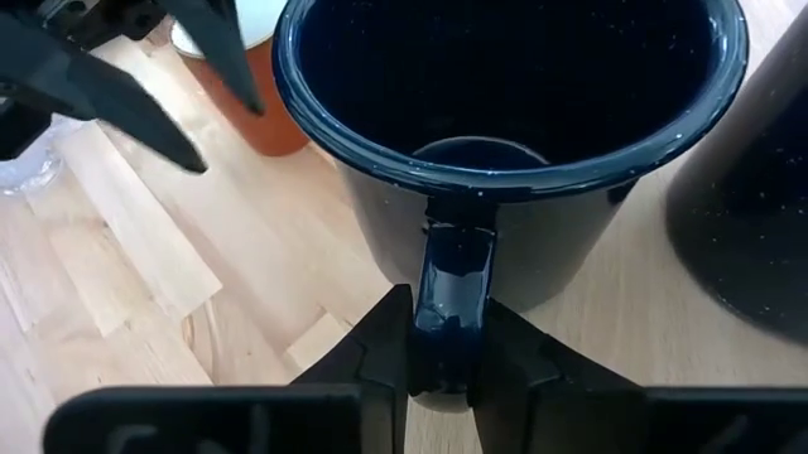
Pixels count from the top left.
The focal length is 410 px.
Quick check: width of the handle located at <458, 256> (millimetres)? It's about 14 millimetres across.
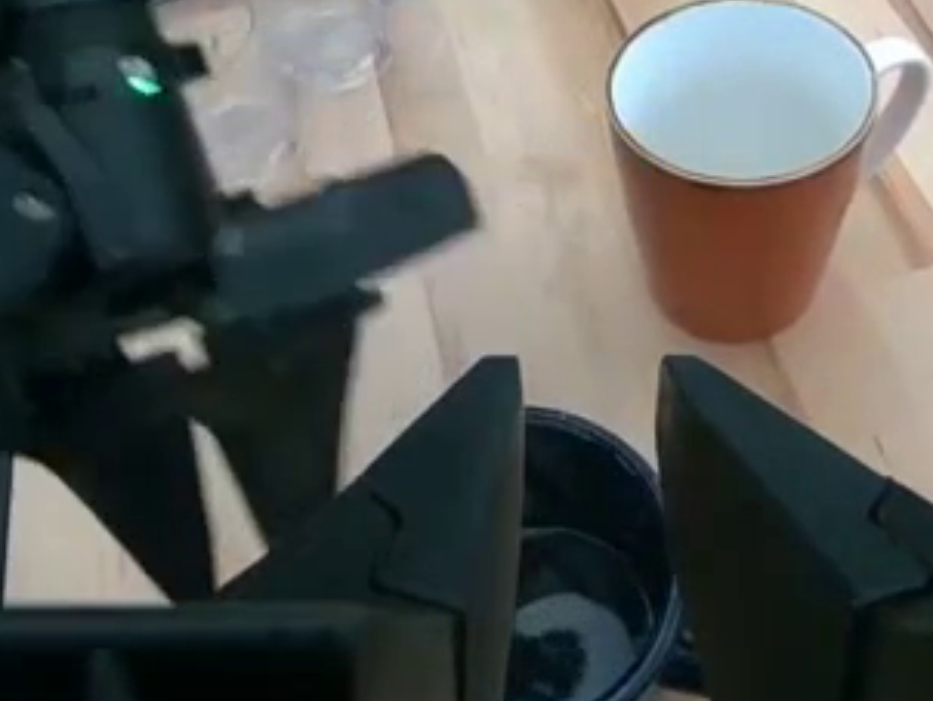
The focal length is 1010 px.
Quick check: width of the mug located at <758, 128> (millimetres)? It's about 97 millimetres across.
